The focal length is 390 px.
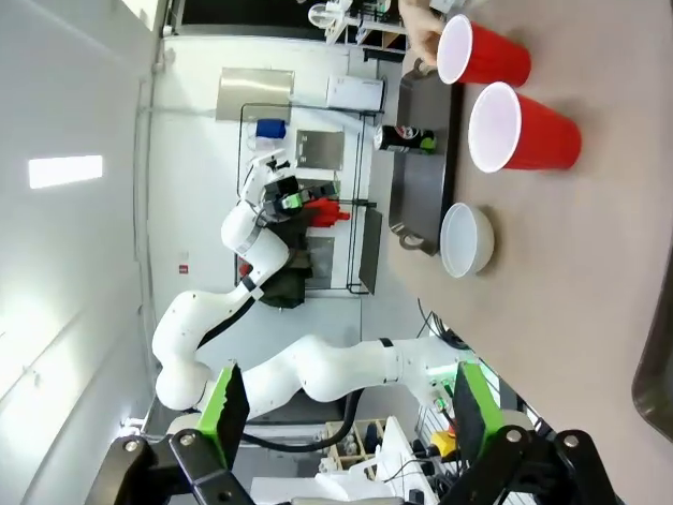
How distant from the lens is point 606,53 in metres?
0.300

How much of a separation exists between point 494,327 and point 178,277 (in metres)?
4.654

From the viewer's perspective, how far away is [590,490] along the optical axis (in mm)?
64

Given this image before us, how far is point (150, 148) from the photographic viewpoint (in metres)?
4.290

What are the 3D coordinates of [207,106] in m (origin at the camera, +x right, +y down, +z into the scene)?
(-1.529, -1.752, 4.293)

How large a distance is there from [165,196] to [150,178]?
0.989ft

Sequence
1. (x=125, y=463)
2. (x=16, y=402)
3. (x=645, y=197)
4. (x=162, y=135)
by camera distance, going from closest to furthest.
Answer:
(x=125, y=463) → (x=645, y=197) → (x=16, y=402) → (x=162, y=135)

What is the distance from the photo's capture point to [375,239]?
4.855m

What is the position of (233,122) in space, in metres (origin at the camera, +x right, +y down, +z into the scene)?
(-1.215, -1.546, 4.371)

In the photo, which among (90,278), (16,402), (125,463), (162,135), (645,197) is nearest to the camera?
(125,463)

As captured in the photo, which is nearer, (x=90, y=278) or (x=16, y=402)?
(x=16, y=402)

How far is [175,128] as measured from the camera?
4288 millimetres

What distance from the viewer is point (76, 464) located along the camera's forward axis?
2.513m

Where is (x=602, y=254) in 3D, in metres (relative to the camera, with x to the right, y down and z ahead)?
(0.277, 0.000, 0.343)

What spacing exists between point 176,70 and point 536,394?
4.967 metres

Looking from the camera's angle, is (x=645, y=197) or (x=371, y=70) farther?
(x=371, y=70)

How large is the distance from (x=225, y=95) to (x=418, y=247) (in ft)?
13.729

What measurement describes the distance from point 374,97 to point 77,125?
3273mm

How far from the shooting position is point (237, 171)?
4.489 metres

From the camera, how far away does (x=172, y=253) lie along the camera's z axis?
4576mm

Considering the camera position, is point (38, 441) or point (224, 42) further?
point (224, 42)

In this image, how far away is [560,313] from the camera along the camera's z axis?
1.352 ft

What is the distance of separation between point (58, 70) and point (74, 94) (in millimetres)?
326
